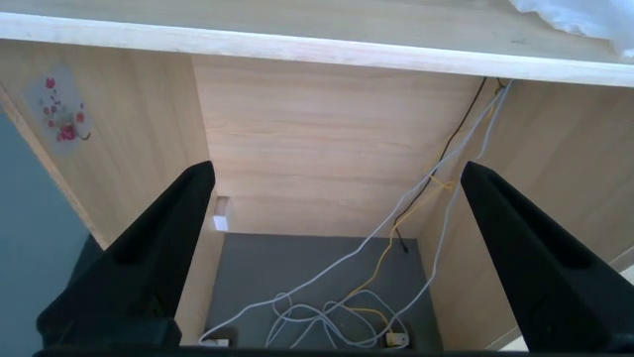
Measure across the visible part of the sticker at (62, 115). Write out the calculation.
Physical size ≈ 7.7 cm
Endpoints: (43, 77), (77, 143)
Apparent size = √((77 − 43)² + (143 − 77)²) = 74 px
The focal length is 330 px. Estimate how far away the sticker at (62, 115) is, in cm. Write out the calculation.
Depth = focal length × physical size / apparent size = 330 × 7.7 / 74 = 34.3 cm
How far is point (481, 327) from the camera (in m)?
0.90
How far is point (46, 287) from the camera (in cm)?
98.4
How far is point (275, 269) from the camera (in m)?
1.20
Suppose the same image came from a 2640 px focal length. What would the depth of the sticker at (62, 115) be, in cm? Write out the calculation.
Depth = focal length × physical size / apparent size = 2640 × 7.7 / 74 = 274.7 cm
